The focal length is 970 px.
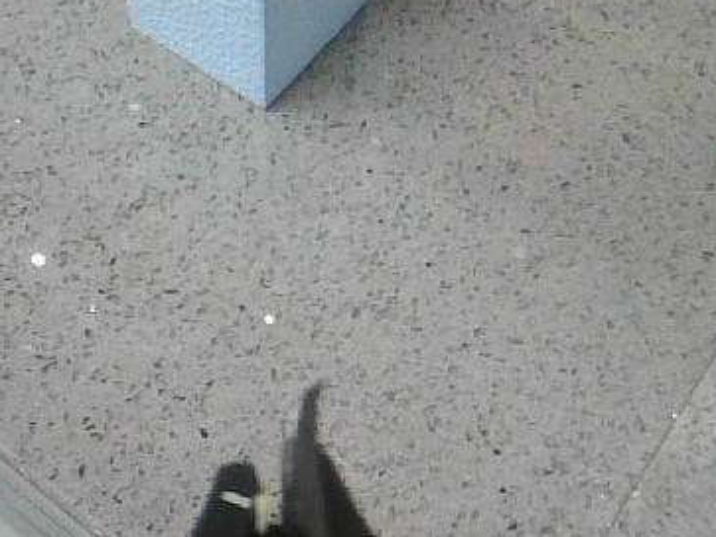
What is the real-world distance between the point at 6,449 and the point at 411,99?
0.557ft

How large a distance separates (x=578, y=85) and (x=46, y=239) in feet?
0.599

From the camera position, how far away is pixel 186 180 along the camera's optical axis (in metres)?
0.306

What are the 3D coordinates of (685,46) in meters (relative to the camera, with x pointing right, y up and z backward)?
(0.111, 0.076, -0.347)

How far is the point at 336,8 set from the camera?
32.2 cm

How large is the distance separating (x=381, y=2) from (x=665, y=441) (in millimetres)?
173

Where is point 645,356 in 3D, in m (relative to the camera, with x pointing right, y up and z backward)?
(0.082, -0.025, -0.292)

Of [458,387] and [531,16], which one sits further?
[531,16]

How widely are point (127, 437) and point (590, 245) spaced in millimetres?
151

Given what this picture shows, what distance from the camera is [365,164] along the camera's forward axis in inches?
12.37

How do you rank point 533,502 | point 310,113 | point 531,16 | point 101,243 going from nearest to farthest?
point 533,502 < point 101,243 < point 310,113 < point 531,16

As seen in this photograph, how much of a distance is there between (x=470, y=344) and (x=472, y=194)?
5.2 cm

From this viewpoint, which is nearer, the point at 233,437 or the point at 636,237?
the point at 233,437

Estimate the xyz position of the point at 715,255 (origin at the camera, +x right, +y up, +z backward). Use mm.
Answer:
(108, 4, -310)

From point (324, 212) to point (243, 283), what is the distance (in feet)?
0.116

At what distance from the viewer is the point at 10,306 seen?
0.281m

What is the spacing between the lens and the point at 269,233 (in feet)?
0.982

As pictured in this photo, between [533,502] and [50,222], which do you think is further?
[50,222]

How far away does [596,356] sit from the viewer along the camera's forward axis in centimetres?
29.0

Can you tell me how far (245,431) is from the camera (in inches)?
10.63

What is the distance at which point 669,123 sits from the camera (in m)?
0.331

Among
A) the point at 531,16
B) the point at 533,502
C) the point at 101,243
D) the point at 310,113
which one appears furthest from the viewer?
the point at 531,16

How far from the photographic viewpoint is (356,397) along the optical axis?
278 millimetres
